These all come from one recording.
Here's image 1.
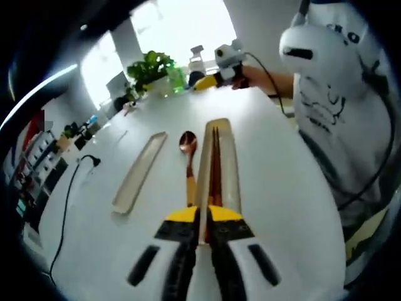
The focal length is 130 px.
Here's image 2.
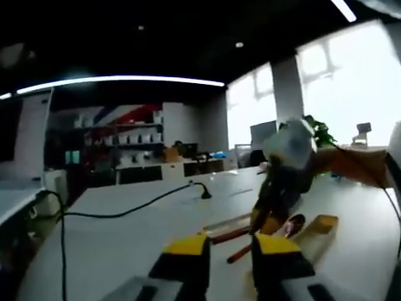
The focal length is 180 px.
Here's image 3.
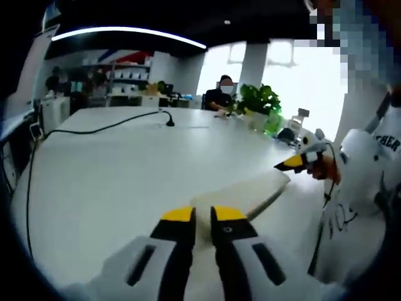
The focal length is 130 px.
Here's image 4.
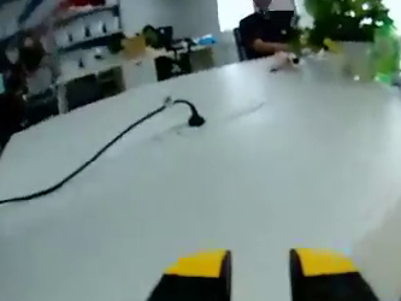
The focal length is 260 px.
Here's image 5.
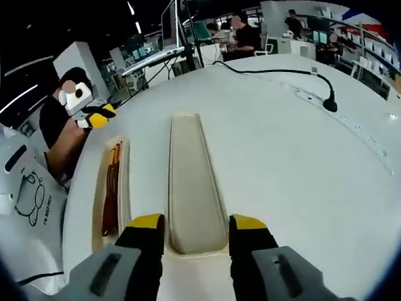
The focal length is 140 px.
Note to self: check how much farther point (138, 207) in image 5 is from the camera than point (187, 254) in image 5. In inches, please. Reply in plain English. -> Just about 2.6 inches.
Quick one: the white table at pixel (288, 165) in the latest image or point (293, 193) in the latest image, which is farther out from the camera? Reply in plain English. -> I think the white table at pixel (288, 165) in the latest image.
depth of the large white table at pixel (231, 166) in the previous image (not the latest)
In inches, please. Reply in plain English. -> The depth is 14.3 inches.
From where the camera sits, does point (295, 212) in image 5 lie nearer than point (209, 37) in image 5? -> yes
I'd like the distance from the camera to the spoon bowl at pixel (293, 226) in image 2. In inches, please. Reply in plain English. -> It's about 11.7 inches away.
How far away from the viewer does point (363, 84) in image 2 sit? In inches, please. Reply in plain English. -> I'd say 60.5 inches.
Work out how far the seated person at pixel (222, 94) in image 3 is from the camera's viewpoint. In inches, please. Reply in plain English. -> The depth is 66.3 inches.
